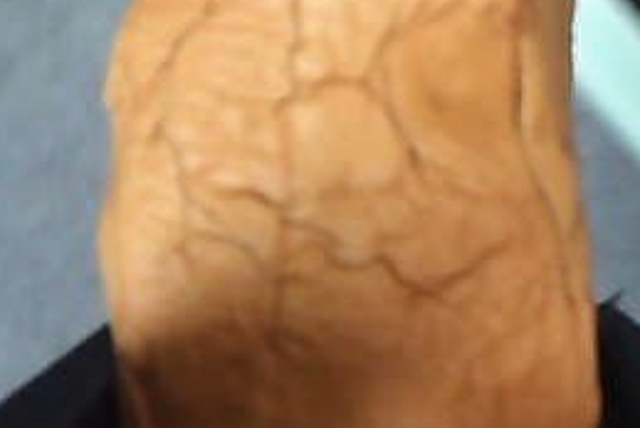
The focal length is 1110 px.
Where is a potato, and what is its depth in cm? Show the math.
Location: (347, 248)
Endpoints: (102, 258), (585, 226)
Apparent size = √((585 − 102)² + (258 − 226)²) = 484 px
Physical size ≈ 4.6 cm
Distance from the camera = focal length × physical size ÷ apparent size = 1110 × 4.6 ÷ 484 = 10.5 cm
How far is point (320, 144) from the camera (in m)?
0.100
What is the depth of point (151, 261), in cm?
10.2
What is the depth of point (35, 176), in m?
0.326
